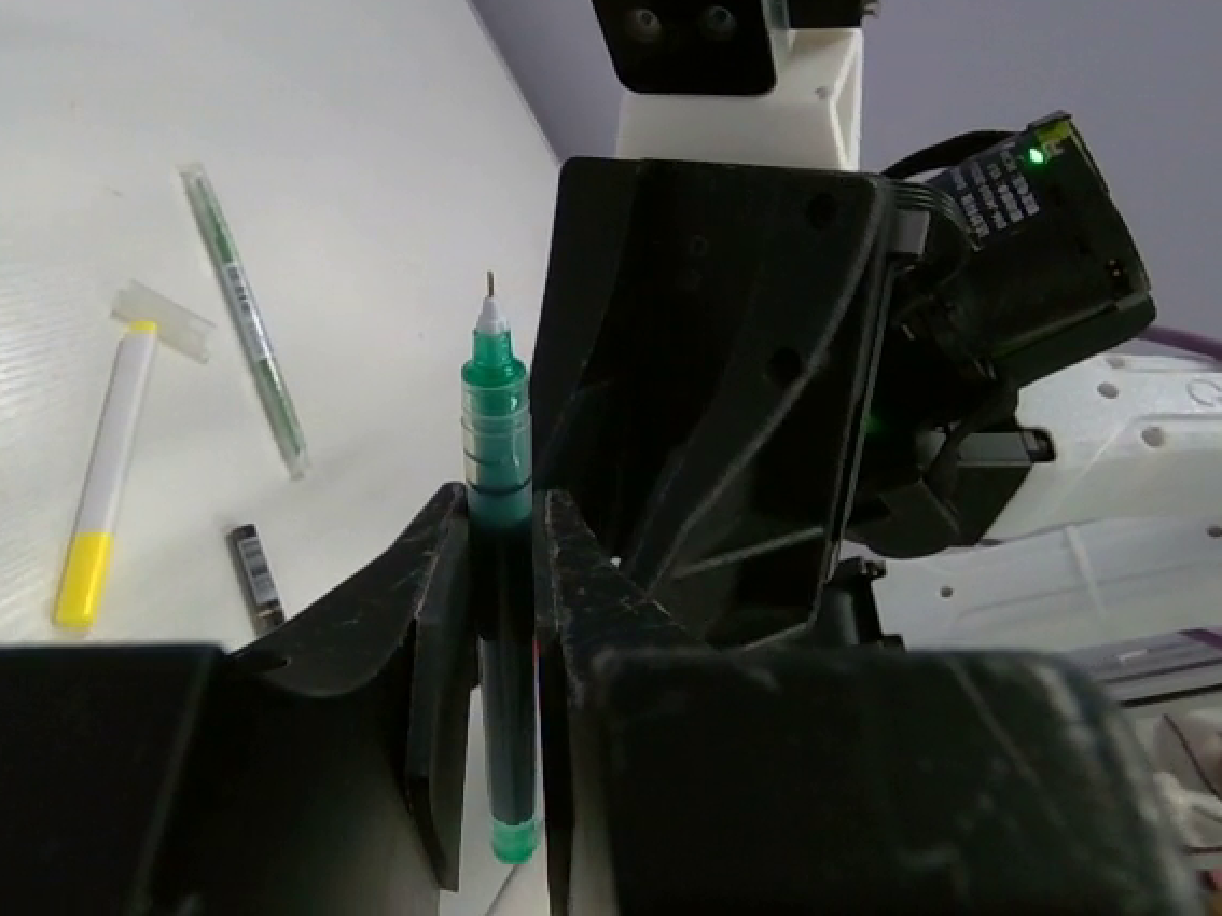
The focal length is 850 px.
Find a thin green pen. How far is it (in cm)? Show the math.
Location: (199, 192)
Edge pixels: (191, 165), (303, 475)
Apparent size = √((303 − 191)² + (475 − 165)²) = 330 px
Actual size ≈ 15.7 cm
Distance = focal length × actual size ÷ apparent size = 850 × 15.7 ÷ 330 = 40.4 cm
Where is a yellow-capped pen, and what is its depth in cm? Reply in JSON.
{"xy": [93, 533], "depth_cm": 28.9}
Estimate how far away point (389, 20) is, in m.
0.60
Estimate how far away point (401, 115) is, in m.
0.56
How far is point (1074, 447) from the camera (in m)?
0.29
